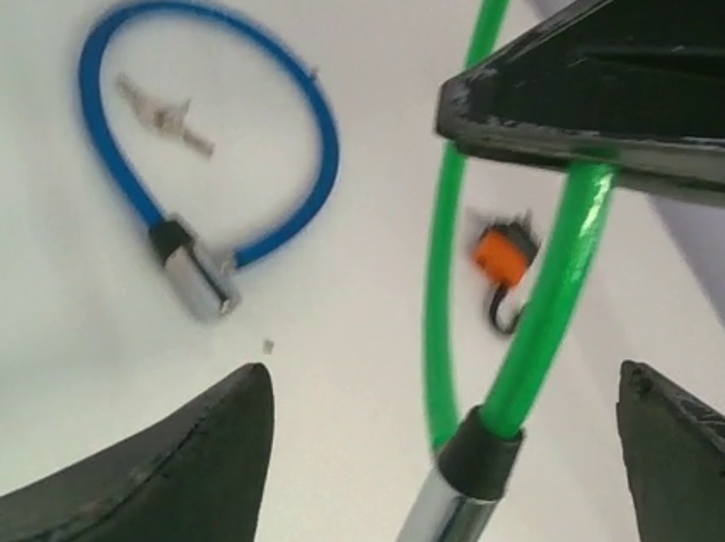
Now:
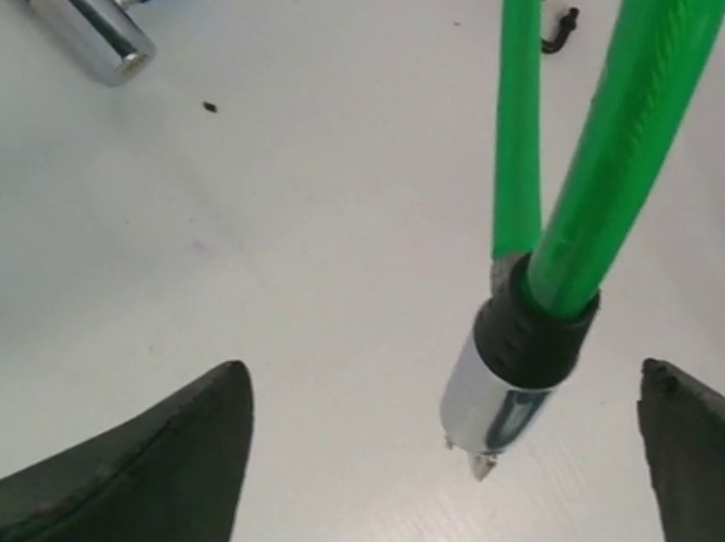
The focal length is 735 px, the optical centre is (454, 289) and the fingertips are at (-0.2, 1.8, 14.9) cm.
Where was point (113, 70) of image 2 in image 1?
[212, 311]
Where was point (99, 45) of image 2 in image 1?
[206, 294]
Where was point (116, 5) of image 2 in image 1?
[221, 269]
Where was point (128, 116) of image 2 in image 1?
[214, 345]
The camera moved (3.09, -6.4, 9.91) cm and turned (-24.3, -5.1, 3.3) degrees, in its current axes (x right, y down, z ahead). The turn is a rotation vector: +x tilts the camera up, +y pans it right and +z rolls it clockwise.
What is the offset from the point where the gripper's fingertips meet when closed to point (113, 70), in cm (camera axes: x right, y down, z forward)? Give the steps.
Match in image 1: (212, 311)
Lens distortion: small
With the camera's turn undone = (212, 311) rotated by (24.3, 5.1, -3.3) degrees = (260, 0)
Disparity in x = 260 - 113 = 147 px
Pixels from centre = 260 - 454 = -194 px
Depth = (focal length · move right - pixels from centre · move ahead) / disparity = (735 · 3.09 - (-194) · 9.91) / 147 = (2271.15 - (-1922.54)) / 147 = 4193.69 / 147 = 28.5 cm
Right of the camera = (x - centre x) · depth / focal length = (113 - 454) · 28.5 / 735 = -13.2 cm
Down from the camera = (y - centre y) · depth / focal length = (70 - 289) · 28.5 / 735 = -8.5 cm
Offset = (right, down, depth) - fingertips = (-13.2, -8.5, 28.5) - (-0.2, 1.8, 14.9) = (-13.0, -10.3, 13.6) cm
Between the fingers? no
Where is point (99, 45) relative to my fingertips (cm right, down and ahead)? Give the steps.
Match in image 1: (206, 294)
Lens distortion: small
With the camera's turn undone = (206, 294) rotated by (24.3, 5.1, -3.3) degrees = (251, -18)
Disparity in x = 251 - 99 = 152 px
Pixels from centre = 251 - 454 = -203 px
Depth = (focal length · move right - pixels from centre · move ahead) / disparity = (735 · 3.09 - (-203) · 9.91) / 152 = (2271.15 - (-2011.73)) / 152 = 4282.88 / 152 = 28.2 cm
Right of the camera ≈ -13.7 cm
Down from the camera ≈ -9.5 cm
Offset = (right, down, depth) - fingertips = (-13.7, -9.5, 28.2) - (-0.2, 1.8, 14.9) = (-13.5, -11.3, 13.3) cm
Between the fingers? no
